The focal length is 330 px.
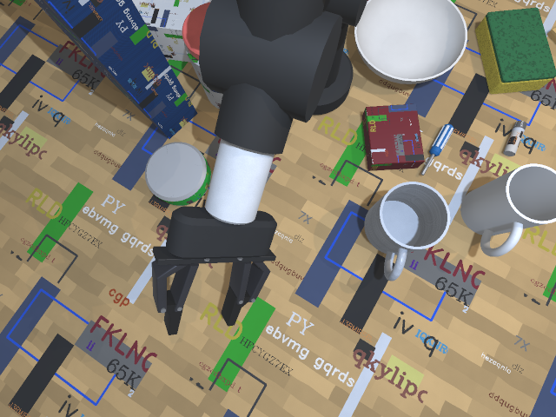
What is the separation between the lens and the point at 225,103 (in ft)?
0.838

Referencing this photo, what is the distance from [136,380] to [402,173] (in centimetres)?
45.0

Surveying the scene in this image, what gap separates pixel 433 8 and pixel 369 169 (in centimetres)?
26.4

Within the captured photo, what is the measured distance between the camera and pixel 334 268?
0.442 meters

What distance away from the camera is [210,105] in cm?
50.1

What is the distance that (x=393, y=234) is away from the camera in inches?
17.44

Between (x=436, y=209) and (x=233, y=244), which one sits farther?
(x=436, y=209)

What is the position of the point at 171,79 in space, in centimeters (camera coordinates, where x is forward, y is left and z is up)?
(40.5, 13.1, 15.9)

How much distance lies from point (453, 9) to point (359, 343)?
48.2 cm

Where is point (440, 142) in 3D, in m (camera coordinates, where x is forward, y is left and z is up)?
(0.456, -0.225, 0.092)

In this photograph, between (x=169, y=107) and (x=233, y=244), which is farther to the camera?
(x=169, y=107)

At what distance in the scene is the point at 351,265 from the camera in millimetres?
441

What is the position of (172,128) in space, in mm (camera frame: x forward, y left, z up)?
(477, 153, 116)

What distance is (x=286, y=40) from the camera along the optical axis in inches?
8.58

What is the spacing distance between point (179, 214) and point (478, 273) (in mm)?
386

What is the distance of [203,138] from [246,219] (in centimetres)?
24.6

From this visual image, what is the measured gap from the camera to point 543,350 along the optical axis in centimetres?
40.8

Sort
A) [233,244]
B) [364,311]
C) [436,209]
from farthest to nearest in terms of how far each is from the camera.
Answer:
1. [364,311]
2. [436,209]
3. [233,244]

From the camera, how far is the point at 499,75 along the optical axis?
459 mm

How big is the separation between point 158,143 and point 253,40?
31.5cm

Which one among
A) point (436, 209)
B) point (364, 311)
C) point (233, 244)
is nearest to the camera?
point (233, 244)

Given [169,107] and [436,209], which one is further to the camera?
[169,107]

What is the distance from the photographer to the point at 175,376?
0.423m
